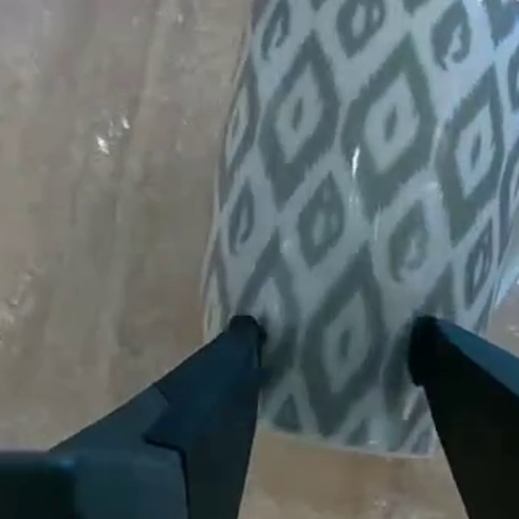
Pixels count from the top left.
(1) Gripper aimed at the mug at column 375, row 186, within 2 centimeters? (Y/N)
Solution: N.
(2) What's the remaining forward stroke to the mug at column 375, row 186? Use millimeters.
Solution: 7 millimeters along the approach axis.
